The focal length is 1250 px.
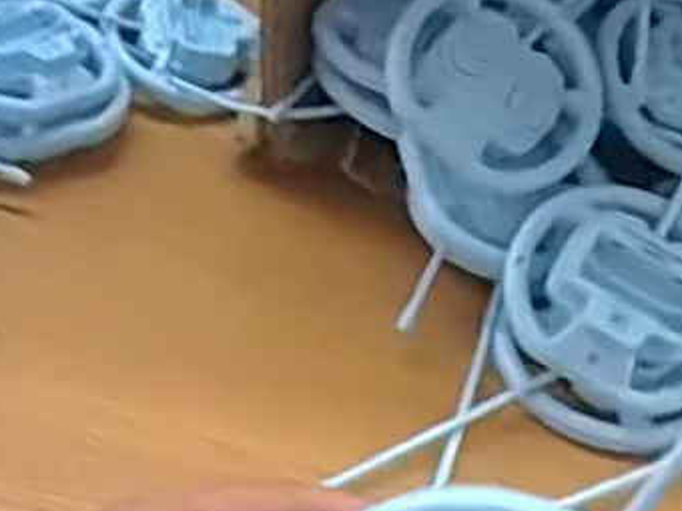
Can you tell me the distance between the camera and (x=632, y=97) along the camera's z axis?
1.998 feet

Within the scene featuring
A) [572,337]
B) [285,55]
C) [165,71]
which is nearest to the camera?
[572,337]

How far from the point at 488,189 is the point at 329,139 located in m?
0.11

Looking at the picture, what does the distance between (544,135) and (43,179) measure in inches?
10.39

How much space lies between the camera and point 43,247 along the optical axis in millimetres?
655

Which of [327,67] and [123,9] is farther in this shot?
[123,9]

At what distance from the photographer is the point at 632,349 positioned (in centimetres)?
54.4

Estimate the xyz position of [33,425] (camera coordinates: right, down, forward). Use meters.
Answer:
(-0.138, 0.077, 0.553)

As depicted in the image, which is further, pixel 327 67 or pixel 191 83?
pixel 191 83

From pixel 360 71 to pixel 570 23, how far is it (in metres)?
0.10

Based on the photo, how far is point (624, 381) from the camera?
0.55 meters

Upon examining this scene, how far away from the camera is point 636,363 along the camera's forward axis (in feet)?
1.79

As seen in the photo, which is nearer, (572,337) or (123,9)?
(572,337)

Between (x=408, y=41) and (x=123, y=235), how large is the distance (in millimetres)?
197

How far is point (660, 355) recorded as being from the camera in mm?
546

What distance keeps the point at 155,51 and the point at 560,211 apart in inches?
10.41

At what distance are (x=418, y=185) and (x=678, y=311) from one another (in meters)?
0.13

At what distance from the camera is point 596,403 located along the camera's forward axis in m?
0.55

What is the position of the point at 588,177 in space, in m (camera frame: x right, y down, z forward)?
(0.121, -0.039, 0.622)

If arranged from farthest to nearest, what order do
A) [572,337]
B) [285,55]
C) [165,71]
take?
[165,71] → [285,55] → [572,337]

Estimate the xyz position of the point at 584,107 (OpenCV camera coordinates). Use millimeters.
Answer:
(115, -70, 597)

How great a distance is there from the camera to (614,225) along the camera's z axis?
0.56m

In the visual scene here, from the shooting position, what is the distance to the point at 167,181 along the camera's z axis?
679 mm
